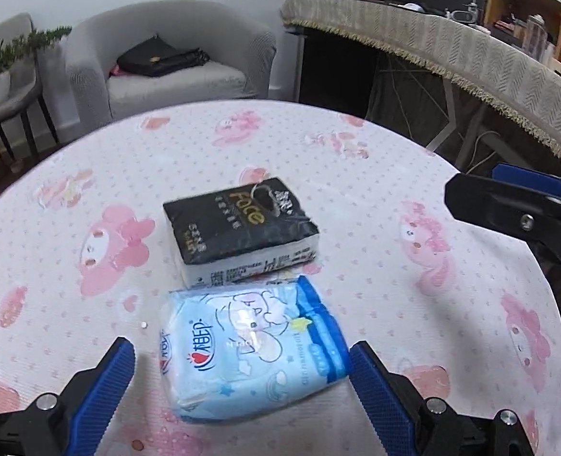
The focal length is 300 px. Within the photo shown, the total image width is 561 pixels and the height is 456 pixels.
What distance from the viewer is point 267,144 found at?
252 mm

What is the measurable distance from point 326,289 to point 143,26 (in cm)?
141.4

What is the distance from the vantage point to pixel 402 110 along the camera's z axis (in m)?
1.377

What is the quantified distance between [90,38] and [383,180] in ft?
3.739

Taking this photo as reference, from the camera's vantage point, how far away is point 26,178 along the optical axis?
199mm

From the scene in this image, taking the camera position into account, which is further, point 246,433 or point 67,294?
point 67,294

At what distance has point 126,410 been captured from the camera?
0.093 meters

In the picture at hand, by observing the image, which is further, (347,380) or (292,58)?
(292,58)

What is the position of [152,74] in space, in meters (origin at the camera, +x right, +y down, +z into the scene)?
(-0.438, -0.578, 0.903)

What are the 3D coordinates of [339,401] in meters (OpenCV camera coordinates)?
(0.028, 0.072, 0.109)

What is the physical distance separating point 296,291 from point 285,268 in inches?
1.23

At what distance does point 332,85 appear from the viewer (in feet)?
4.631

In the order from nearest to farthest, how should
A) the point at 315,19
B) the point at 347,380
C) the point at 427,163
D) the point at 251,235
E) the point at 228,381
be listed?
1. the point at 228,381
2. the point at 347,380
3. the point at 251,235
4. the point at 427,163
5. the point at 315,19

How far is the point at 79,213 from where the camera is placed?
172 millimetres

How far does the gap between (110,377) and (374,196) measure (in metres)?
0.201

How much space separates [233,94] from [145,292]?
0.981 meters

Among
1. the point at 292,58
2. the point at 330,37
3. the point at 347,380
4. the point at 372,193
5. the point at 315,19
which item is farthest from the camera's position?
the point at 292,58

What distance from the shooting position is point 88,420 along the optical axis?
57 millimetres

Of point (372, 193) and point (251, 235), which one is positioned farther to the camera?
point (372, 193)

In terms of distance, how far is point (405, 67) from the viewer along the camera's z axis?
1262 millimetres

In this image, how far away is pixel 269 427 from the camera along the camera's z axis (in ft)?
0.321

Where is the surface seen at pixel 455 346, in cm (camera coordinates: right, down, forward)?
(9.8, 6.0, 13.1)

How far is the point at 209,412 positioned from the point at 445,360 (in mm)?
119
